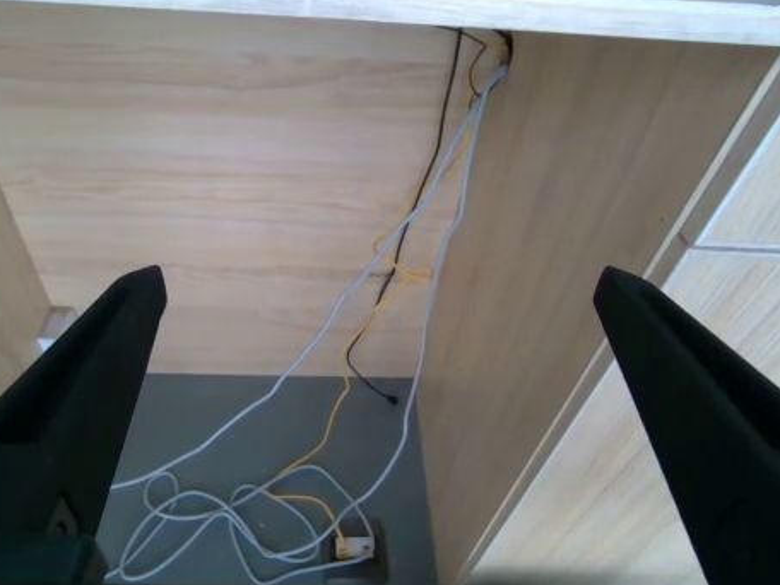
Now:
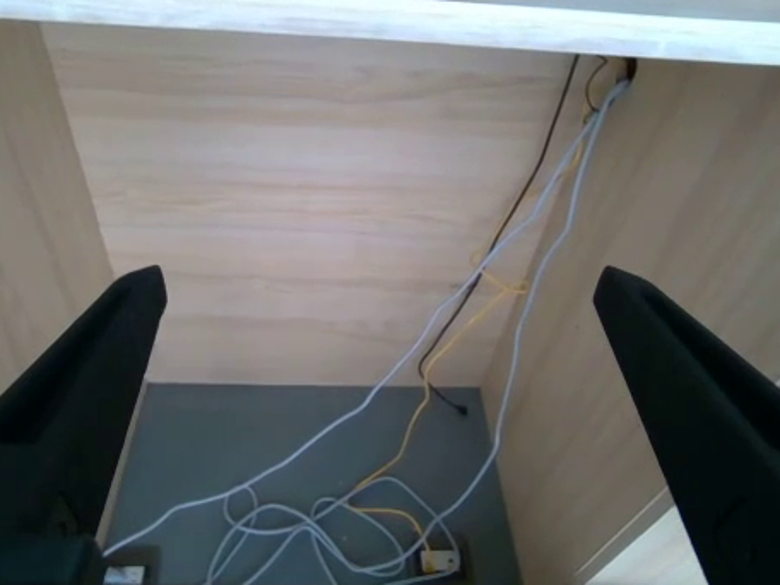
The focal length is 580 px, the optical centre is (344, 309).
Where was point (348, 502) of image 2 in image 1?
[268, 489]
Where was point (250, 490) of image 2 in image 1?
[171, 475]
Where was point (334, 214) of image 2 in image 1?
[241, 202]
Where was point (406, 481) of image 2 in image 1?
[327, 469]
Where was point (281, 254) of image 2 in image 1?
[195, 241]
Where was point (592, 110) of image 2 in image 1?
[476, 95]
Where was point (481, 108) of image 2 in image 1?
[371, 95]
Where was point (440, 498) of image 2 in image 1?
[357, 485]
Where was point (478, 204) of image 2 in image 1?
[382, 191]
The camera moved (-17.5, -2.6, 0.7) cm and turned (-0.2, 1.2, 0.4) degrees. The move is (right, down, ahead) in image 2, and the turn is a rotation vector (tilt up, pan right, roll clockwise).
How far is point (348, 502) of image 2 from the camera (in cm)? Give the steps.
In image 1: (268, 489)
Lens distortion: small
Corrected for the turn = (268, 489) rotated by (0.2, -1.2, -0.4) degrees = (257, 488)
Shift in x = 257 - 348 = -91 px
Pixels from centre = 257 - 344 = -87 px
Depth = (focal length · move right - pixels from centre · move ahead) / shift = (580 · (-17.5) - (-87) · 0.7) / (-91) = (-10150 - (-60.9)) / (-91) = -10089.1 / (-91) = 110.9 cm
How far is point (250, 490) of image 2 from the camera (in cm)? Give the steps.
In image 1: (171, 475)
Lens distortion: small
Corrected for the turn = (171, 475) rotated by (0.2, -1.2, -0.4) degrees = (159, 475)
Shift in x = 159 - 250 = -91 px
Pixels from centre = 159 - 344 = -185 px
Depth = (focal length · move right - pixels from centre · move ahead) / shift = (580 · (-17.5) - (-185) · 0.7) / (-91) = (-10150 - (-129.5)) / (-91) = -10020.5 / (-91) = 110.1 cm
